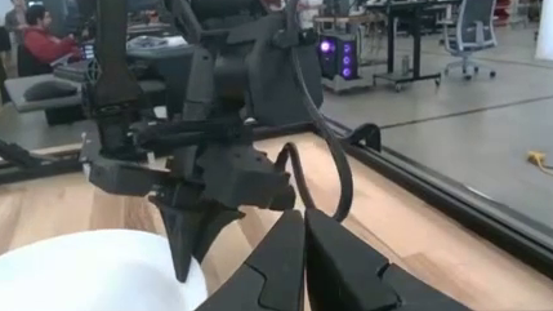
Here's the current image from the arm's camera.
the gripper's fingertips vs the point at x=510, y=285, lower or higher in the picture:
Higher.
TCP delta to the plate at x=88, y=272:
7.1 inches left, 7.7 inches down, 9.6 inches forward.
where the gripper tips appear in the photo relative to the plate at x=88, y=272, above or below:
Above.
